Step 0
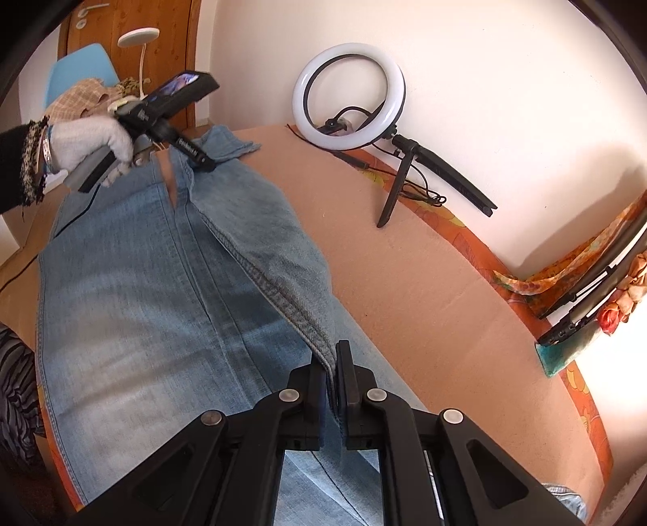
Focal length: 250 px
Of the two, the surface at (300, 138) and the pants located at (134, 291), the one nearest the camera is the pants located at (134, 291).
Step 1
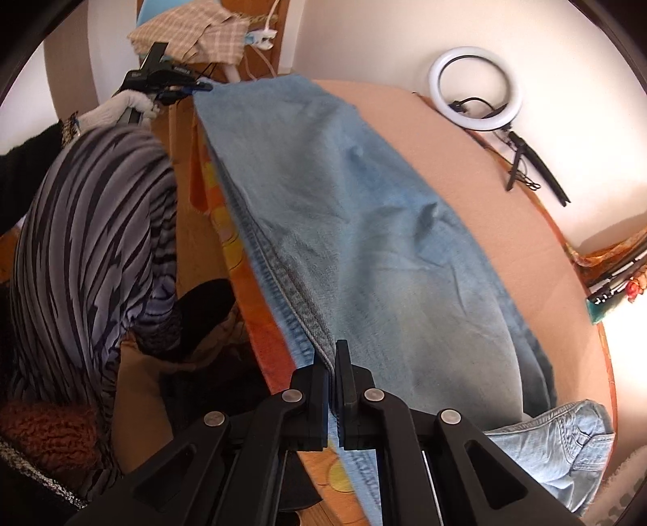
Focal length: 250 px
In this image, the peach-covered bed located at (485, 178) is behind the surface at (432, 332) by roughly 17.5 centimetres.
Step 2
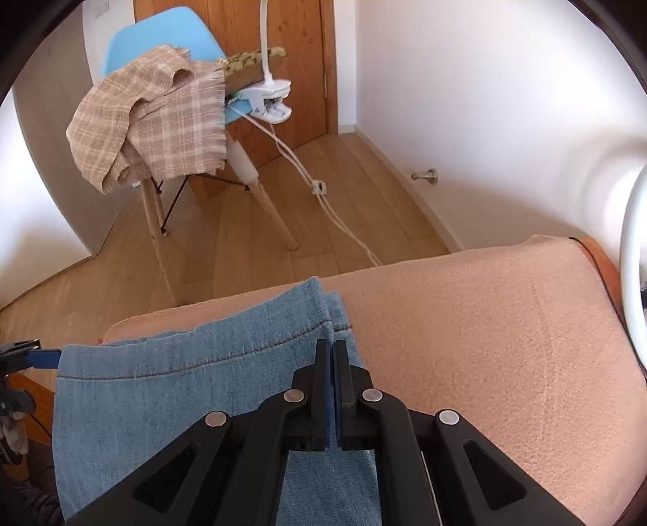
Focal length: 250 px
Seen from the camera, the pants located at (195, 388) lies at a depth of 11.7 centimetres.
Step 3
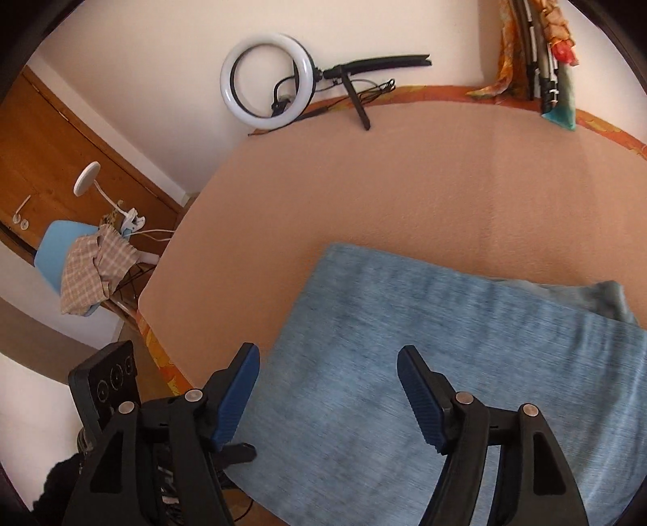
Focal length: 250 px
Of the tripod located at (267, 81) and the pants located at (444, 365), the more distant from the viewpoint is the tripod.
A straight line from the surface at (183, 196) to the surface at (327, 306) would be 176.2 centimetres long.
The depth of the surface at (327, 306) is 20.4 centimetres.
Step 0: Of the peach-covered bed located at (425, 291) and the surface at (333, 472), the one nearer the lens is the surface at (333, 472).
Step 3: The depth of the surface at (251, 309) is 27.9 centimetres.
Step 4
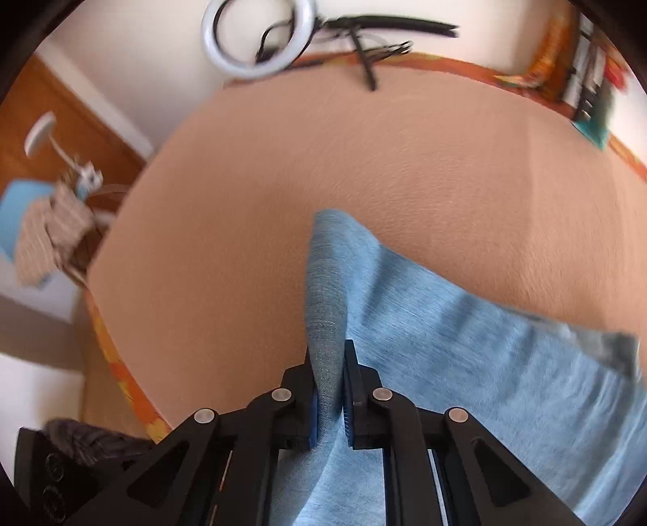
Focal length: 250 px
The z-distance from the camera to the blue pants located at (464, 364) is 12.8 centimetres.
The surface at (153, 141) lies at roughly 112.3 centimetres from the camera.
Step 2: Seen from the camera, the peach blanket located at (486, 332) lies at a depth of 13.8 centimetres.
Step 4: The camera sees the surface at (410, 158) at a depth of 18.6 centimetres.
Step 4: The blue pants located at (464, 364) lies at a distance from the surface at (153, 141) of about 178.5 centimetres.
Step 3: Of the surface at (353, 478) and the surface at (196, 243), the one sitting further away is the surface at (196, 243).
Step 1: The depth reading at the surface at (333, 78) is 94.3 centimetres.
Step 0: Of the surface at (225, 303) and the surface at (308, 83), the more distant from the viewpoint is the surface at (308, 83).
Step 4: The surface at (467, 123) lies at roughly 17.6 centimetres from the camera.
